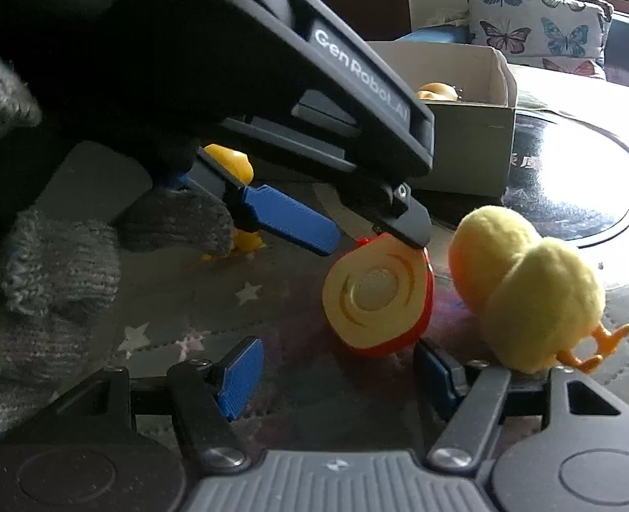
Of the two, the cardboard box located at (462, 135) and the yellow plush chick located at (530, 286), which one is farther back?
the cardboard box
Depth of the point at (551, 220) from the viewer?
226 millimeters
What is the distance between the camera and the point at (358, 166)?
115 millimeters
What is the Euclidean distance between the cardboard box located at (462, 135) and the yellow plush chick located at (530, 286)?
141 millimeters
